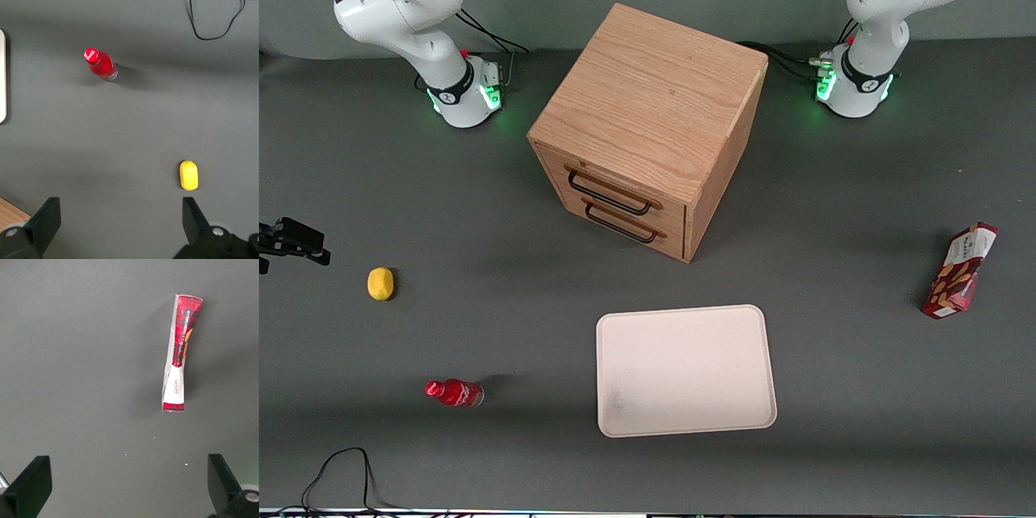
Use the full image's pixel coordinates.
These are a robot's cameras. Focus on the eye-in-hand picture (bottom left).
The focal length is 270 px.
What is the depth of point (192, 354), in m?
0.578
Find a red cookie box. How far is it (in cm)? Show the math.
Pixel: (181, 353)
Edges: (172, 410), (189, 295)
Apparent size = sqrt((189 - 172)**2 + (410 - 295)**2) = 116 px
Physical size ~ 20.9 cm
Distance from the camera = focal length * physical size / apparent size = 270 * 20.9 / 116 = 48.6 cm
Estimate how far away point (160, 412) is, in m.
0.620
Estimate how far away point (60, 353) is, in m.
0.580
